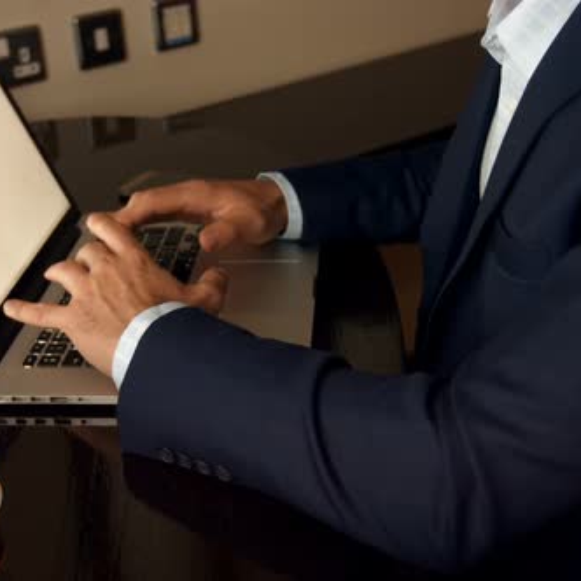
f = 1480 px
The z-distance from the camera to the wall switch plate seen at column 16, row 55 is 114.6 centimetres.
